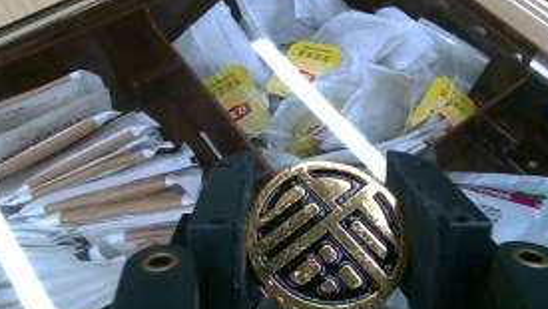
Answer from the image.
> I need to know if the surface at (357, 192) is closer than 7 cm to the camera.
no
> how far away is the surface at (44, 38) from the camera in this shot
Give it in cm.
18
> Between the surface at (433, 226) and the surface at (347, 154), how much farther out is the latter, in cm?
10
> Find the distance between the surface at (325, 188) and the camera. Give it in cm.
9
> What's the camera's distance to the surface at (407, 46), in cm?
20
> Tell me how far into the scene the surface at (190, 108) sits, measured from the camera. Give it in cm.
21
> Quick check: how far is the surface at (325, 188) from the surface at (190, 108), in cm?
13
